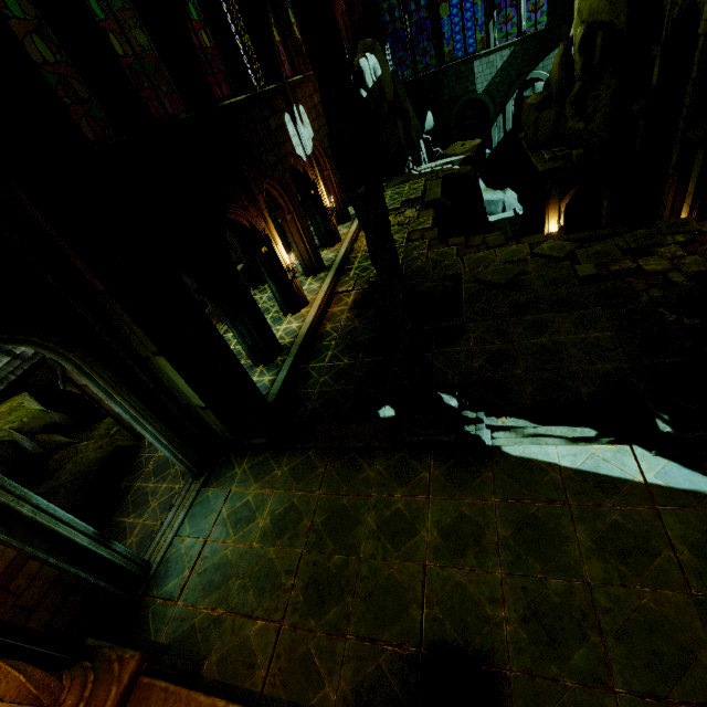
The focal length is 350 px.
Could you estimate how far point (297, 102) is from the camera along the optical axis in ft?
51.9

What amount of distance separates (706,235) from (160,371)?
606 inches

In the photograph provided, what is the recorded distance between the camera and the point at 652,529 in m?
5.04

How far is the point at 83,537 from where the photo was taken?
19.4 feet

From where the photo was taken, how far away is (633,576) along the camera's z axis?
473 cm

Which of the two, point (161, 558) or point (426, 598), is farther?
point (161, 558)

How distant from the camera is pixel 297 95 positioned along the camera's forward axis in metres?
15.9

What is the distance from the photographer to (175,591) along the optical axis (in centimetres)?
653

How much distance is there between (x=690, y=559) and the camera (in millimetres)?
4645

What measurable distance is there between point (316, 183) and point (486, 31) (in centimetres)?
2591

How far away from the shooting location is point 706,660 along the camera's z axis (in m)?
3.98

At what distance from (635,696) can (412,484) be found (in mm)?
3652

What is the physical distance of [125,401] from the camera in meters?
6.80

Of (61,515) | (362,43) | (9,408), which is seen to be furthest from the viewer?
(362,43)

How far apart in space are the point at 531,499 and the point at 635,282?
8.01m

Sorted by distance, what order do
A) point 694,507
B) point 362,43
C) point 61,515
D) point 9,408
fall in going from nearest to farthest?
point 694,507
point 61,515
point 9,408
point 362,43

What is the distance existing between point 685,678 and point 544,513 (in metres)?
2.12

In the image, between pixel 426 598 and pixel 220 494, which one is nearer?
pixel 426 598

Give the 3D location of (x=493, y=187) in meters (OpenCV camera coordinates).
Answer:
(14.14, -16.83, 35.78)

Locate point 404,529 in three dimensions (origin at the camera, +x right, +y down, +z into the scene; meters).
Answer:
(0.89, 3.05, 6.11)

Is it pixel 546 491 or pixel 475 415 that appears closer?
pixel 546 491

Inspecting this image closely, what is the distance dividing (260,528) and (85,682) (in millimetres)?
3027

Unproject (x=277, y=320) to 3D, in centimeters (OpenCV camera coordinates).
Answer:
(-306, -132, 1430)
